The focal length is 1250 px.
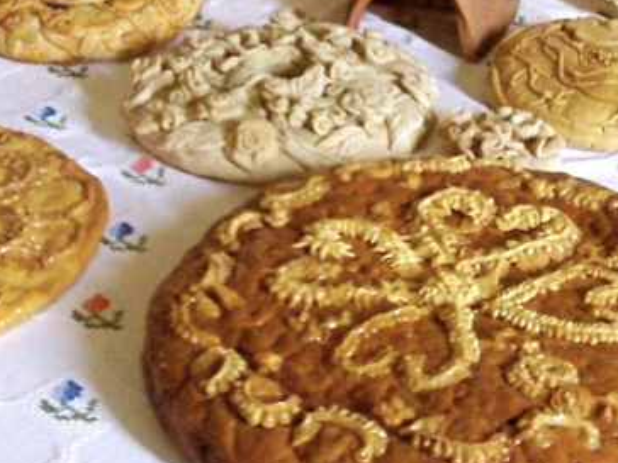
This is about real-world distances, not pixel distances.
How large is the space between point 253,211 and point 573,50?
69 cm

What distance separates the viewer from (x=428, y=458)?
1.46 metres

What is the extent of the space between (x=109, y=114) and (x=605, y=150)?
871 mm

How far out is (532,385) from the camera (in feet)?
5.04

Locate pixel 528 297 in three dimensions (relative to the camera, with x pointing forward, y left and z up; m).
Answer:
(1.69, -0.30, -0.09)

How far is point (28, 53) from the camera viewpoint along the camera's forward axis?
2.37 metres

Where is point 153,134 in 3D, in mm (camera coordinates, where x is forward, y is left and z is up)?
(2105, 258, 161)

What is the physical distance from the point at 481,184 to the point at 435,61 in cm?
52

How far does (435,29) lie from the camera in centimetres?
246

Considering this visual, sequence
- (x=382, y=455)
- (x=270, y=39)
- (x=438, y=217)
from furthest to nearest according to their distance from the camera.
(x=270, y=39)
(x=438, y=217)
(x=382, y=455)

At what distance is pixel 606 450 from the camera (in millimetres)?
1461

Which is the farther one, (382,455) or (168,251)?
(168,251)

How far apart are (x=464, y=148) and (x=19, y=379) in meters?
0.78

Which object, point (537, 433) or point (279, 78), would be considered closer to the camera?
point (537, 433)

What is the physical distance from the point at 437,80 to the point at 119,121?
581mm

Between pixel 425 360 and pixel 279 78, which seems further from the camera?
pixel 279 78

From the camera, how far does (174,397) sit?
1.58 metres

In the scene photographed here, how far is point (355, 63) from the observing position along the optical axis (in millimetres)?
2182

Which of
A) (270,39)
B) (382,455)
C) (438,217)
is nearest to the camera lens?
(382,455)

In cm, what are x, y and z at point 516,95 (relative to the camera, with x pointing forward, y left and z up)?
(215, -36, 24)

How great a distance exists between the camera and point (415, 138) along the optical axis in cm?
207

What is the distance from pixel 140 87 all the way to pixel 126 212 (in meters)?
0.29

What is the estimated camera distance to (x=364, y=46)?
2206 millimetres
